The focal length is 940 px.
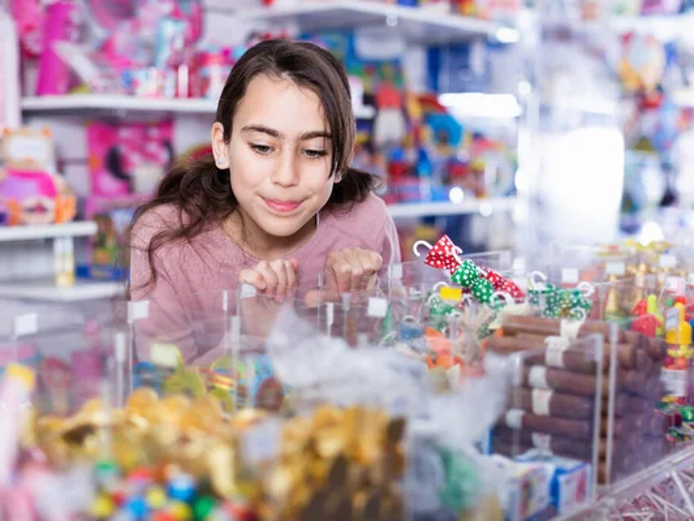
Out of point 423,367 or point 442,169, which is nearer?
point 423,367

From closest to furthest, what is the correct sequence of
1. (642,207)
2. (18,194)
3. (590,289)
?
(590,289) → (18,194) → (642,207)

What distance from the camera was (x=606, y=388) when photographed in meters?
1.04

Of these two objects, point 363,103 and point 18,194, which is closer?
point 18,194

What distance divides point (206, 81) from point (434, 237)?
4.49 ft

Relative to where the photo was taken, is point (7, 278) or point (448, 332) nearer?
point (448, 332)

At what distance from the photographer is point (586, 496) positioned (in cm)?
100

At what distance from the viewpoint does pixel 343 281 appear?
1.54 m

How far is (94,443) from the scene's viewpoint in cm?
76

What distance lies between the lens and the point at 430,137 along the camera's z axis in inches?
156

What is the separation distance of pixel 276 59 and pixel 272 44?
0.26 ft

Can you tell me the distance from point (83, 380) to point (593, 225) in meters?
4.71

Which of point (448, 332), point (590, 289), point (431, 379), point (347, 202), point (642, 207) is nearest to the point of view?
point (431, 379)

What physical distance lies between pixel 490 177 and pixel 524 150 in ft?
1.08

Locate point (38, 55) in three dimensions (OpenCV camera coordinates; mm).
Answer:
(-926, -615, 2806)

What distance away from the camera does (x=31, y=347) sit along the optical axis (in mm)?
946

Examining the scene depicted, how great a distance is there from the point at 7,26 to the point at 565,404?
218 centimetres

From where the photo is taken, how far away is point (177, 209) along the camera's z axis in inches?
65.2

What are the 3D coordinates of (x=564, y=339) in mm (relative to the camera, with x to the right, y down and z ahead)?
(238, 86, 1024)

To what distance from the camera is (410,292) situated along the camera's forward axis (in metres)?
1.38

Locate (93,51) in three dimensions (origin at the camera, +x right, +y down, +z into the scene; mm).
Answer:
(-786, -647, 2894)

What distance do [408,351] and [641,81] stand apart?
4358 mm

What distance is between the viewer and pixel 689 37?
5240mm
